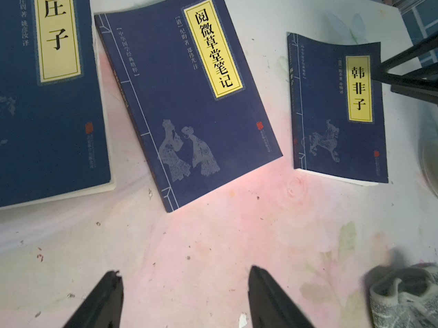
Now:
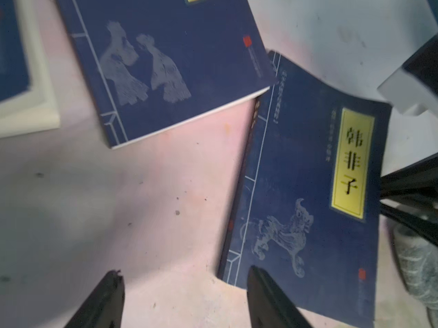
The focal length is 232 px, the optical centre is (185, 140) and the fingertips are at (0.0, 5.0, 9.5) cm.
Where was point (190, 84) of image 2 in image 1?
[219, 160]
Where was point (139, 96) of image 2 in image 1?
[185, 173]
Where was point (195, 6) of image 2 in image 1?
[221, 101]
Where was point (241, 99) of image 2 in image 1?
[254, 170]
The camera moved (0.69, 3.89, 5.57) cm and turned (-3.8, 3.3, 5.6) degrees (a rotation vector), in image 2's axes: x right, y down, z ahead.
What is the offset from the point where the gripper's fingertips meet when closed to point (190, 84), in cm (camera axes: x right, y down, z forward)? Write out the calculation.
Same point in image 1: (219, 160)
Lens distortion: small, but non-square pixels can throw off triangulation
Depth by eye ~ 16.1 cm
Right of the camera ~ 0.3 cm
Down from the camera ~ -3.7 cm
From the fingertips = (right, down, depth) - fingertips = (0.3, -3.7, 16.1) - (0.0, 5.0, 9.5) = (0.3, -8.7, 6.6) cm
Is that point where the fingertips would close? no
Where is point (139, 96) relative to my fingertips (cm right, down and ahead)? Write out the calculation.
Same point in image 1: (185, 173)
Lens distortion: small, but non-square pixels can throw off triangulation
Depth by eye ~ 14.9 cm
Right of the camera = (x - centre x) * depth / focal length = (139 - 185) * 14.9 / 232 = -3.0 cm
Down from the camera = (y - centre y) * depth / focal length = (96 - 140) * 14.9 / 232 = -2.8 cm
From the fingertips = (right, down, depth) - fingertips = (-3.0, -2.8, 14.9) - (0.0, 5.0, 9.5) = (-3.0, -7.8, 5.4) cm
Is that point where the fingertips would close? no
